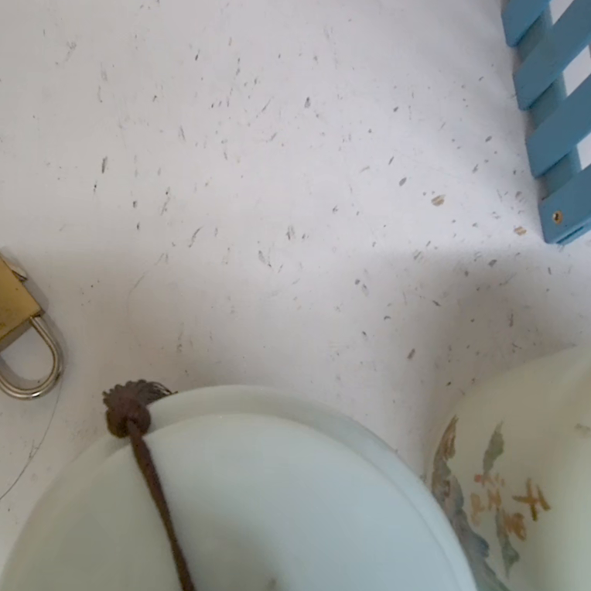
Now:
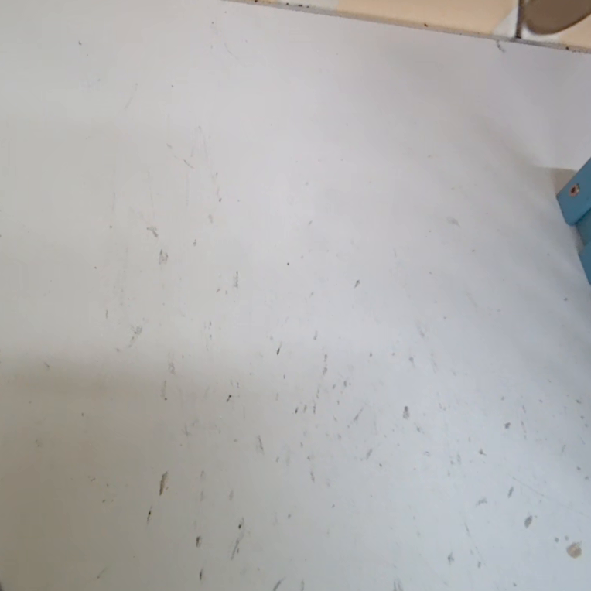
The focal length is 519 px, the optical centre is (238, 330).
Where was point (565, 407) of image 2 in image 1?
[450, 91]
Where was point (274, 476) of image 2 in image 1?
[193, 156]
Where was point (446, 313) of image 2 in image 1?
[352, 16]
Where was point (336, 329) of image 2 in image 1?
[249, 36]
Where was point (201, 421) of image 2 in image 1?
[132, 117]
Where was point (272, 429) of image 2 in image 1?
[192, 120]
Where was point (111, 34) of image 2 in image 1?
out of view
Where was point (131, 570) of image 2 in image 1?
[85, 224]
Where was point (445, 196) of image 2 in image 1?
out of view
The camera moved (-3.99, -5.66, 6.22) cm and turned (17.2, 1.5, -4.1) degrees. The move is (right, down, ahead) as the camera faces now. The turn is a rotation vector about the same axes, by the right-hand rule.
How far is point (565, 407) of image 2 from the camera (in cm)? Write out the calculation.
Same point in image 1: (450, 91)
Lens distortion: small, but non-square pixels can throw off triangulation
Depth by eye ≈ 23.9 cm
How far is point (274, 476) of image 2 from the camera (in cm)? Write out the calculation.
Same point in image 1: (193, 156)
Lens distortion: small, but non-square pixels can throw off triangulation
Depth by eye ≈ 20.4 cm
